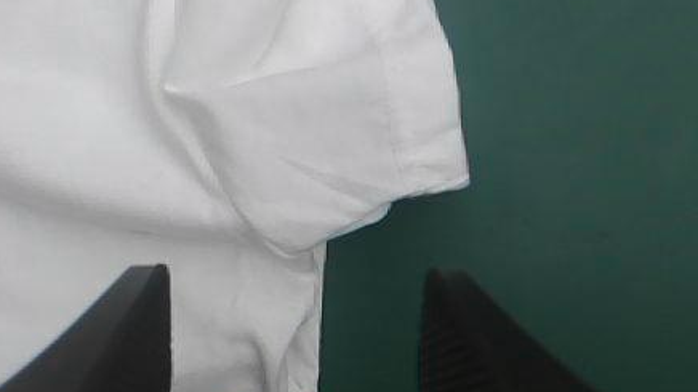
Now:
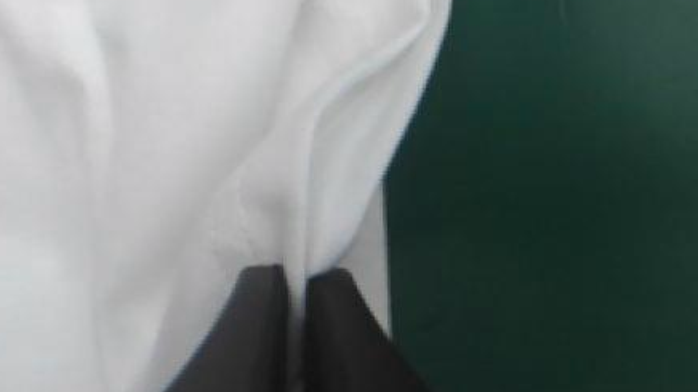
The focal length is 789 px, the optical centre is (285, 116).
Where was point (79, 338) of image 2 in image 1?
[138, 149]
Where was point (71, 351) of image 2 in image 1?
[131, 157]
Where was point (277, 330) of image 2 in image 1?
on the gripper
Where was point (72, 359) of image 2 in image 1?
[131, 162]
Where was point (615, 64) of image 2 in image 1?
[486, 4]
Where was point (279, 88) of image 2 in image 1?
out of view
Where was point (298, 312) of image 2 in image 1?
on the gripper
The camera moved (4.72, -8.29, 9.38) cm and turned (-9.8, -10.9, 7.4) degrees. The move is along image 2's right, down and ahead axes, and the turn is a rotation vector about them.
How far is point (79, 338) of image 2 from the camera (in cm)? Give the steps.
Same point in image 1: (138, 149)
Lens distortion: small
Without the rotation = (138, 149) rotated by (9.8, 10.9, -7.4) degrees = (286, 23)
Shift in y = 23 - 338 = -315 px
Pixels from centre = 23 - 116 = -93 px
Depth = (focal length * move down - pixels from centre * move ahead) / shift = (789 * (-8.29) - (-93) * 9.38) / (-315) = (-6540.81 - (-872.34)) / (-315) = -5668.47 / (-315) = 18.0 cm
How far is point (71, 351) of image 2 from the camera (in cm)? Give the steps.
Same point in image 1: (131, 157)
Lens distortion: small
Without the rotation = (131, 157) rotated by (9.8, 10.9, -7.4) degrees = (280, 32)
Shift in y = 32 - 351 = -319 px
Pixels from centre = 32 - 116 = -84 px
Depth = (focal length * move down - pixels from centre * move ahead) / shift = (789 * (-8.29) - (-84) * 9.38) / (-319) = (-6540.81 - (-787.92)) / (-319) = -5752.89 / (-319) = 18.0 cm
